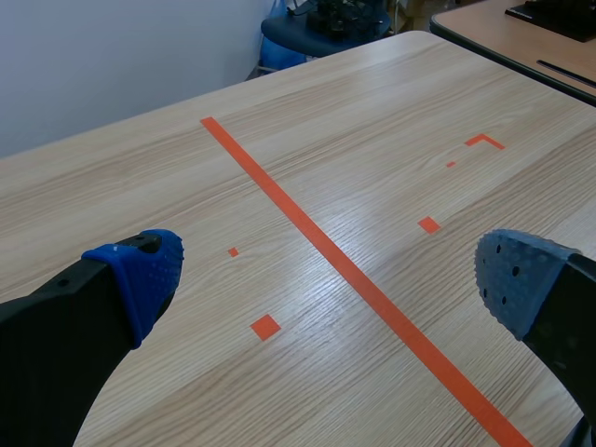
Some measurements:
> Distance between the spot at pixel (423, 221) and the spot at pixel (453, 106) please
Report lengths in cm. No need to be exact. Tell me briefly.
Roughly 27 cm.
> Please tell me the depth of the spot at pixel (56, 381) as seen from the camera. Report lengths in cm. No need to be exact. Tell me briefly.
About 7 cm from the camera.
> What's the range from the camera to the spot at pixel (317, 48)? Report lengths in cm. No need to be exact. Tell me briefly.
Estimated at 143 cm.
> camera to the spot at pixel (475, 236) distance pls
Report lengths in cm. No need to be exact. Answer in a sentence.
Its depth is about 40 cm.
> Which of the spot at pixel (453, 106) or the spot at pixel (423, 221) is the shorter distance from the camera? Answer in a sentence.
The nearer one is the spot at pixel (423, 221).
